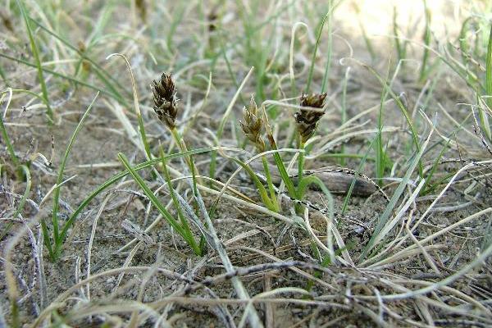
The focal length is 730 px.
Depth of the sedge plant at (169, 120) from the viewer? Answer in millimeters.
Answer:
About 199 millimeters
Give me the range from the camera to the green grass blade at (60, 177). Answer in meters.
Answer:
About 0.205 meters
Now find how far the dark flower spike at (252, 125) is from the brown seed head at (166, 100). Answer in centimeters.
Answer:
About 2.5 centimeters
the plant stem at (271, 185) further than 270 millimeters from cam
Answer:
No
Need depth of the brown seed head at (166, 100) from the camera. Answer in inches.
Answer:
About 7.7 inches
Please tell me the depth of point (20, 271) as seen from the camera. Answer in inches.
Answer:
About 8.0 inches
